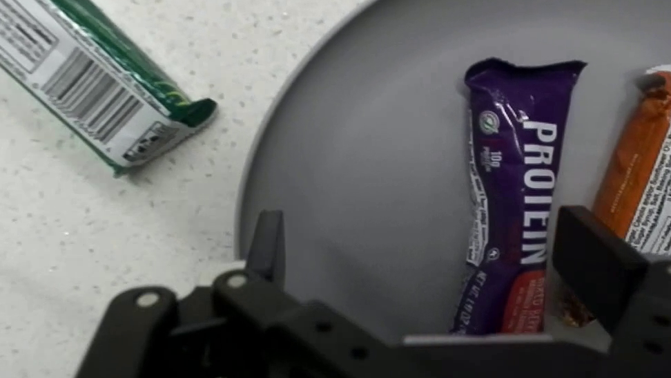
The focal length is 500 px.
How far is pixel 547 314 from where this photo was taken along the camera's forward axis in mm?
253

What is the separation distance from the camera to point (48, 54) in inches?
7.47

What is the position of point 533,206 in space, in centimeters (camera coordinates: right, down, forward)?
(7.8, 0.7, 20.1)

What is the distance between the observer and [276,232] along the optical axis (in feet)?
0.467

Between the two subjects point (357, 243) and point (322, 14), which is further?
point (357, 243)

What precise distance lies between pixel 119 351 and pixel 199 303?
0.026 meters

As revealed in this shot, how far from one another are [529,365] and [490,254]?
13.4 centimetres

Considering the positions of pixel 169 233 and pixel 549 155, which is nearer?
pixel 549 155

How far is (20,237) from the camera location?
0.242 meters

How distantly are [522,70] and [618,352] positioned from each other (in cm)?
14.2

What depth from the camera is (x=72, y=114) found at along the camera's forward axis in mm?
198

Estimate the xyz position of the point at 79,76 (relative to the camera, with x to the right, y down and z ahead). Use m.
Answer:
(-0.100, -0.044, 0.193)

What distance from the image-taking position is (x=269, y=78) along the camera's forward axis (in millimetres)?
217

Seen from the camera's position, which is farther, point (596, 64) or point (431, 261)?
point (431, 261)

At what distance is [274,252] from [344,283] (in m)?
0.120

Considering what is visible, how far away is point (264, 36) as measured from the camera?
21.1 cm

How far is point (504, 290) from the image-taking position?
8.40 inches

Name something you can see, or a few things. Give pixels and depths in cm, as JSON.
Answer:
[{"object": "gray plate", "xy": [362, 143], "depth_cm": 22.4}, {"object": "purple bar", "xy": [507, 198], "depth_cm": 20.5}]
